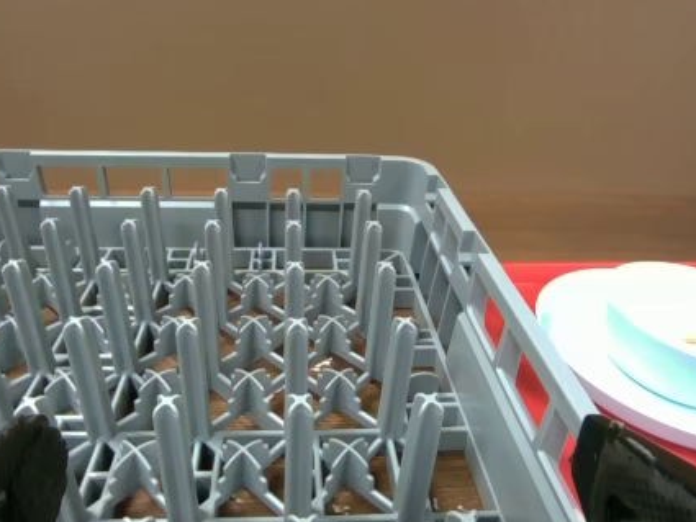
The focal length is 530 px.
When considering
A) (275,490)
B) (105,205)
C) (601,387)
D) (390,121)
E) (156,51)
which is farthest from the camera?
(390,121)

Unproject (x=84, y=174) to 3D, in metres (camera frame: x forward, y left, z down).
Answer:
(0.436, 0.223, -0.073)

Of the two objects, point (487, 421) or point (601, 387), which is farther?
point (601, 387)

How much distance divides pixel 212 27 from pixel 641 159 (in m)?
0.508

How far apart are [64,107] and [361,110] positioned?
314 millimetres

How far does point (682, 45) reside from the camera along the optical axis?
57.4 centimetres

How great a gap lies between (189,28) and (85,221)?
0.252 meters

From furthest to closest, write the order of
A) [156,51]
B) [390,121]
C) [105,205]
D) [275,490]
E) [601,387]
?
[390,121]
[156,51]
[105,205]
[601,387]
[275,490]

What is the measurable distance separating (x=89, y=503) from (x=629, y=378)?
33.4cm

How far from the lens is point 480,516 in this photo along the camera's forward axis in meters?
0.262

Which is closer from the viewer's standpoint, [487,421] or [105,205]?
[487,421]

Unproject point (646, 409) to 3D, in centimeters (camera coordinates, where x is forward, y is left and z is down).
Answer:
(33.4, -18.2, 9.1)

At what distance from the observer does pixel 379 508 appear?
270 millimetres

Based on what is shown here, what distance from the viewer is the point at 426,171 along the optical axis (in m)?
0.406

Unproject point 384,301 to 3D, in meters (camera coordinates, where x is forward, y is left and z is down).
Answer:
(0.319, -0.021, 0.024)

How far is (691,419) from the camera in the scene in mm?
330

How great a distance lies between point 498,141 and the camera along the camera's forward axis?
611 millimetres

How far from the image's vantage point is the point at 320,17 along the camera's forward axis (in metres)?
0.523

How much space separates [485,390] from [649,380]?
128 mm

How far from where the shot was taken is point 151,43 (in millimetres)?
519

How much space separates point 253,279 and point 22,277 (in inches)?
6.12

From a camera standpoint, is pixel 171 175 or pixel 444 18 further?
pixel 444 18

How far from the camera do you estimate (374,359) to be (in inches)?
13.38
